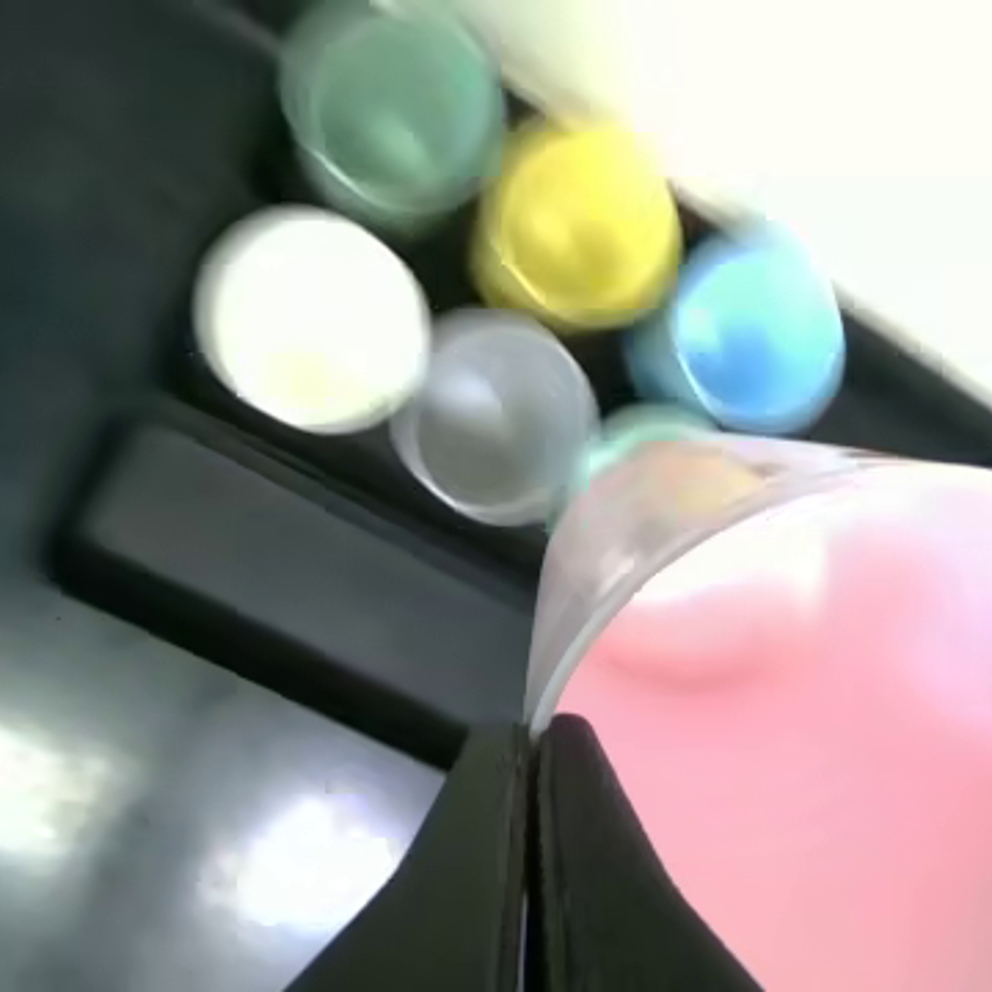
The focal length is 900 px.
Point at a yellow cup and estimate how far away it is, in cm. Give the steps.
Location: (577, 221)
Endpoints: (572, 332), (581, 125)
Size in the image = √((581 − 572)² + (332 − 125)²) = 207 px
Real size ≈ 8.1 cm
Distance = focal length × real size / size in the image = 900 × 8.1 / 207 = 35.2 cm
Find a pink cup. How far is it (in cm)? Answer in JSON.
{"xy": [896, 687], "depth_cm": 14.9}
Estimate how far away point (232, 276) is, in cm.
31.6
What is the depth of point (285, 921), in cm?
39.5
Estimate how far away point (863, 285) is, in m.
0.40
